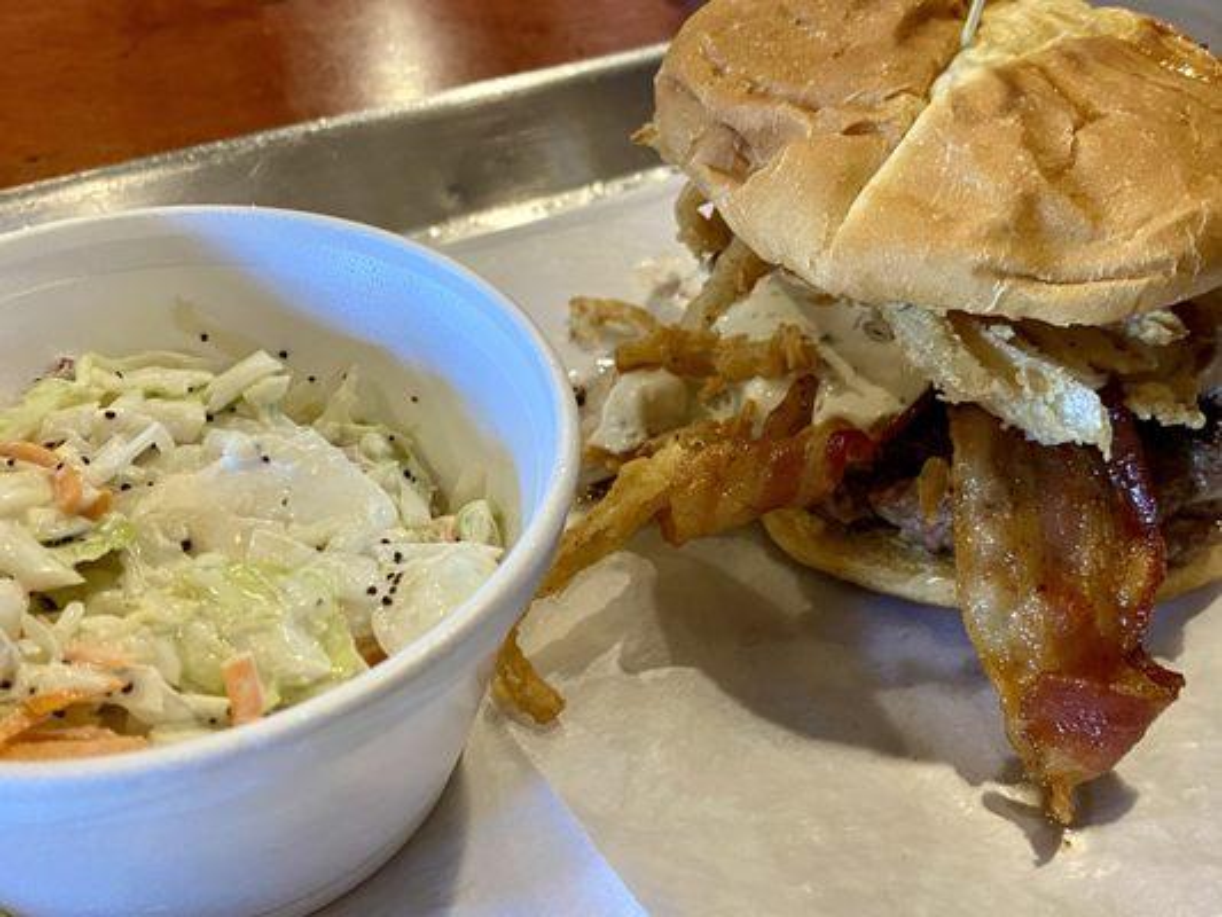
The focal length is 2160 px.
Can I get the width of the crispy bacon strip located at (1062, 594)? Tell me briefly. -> It measures about 39mm.
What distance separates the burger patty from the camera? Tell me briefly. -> Its depth is about 436mm.
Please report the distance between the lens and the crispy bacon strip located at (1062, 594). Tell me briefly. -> The camera is 414mm from the crispy bacon strip located at (1062, 594).
